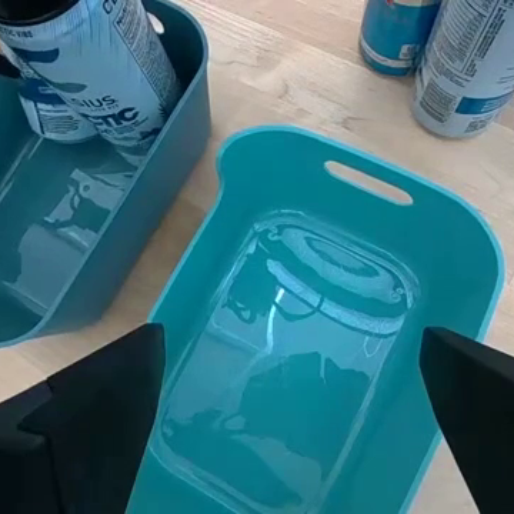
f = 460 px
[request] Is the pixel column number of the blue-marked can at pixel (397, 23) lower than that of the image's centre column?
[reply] no
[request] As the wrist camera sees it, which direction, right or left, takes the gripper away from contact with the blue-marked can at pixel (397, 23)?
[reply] left
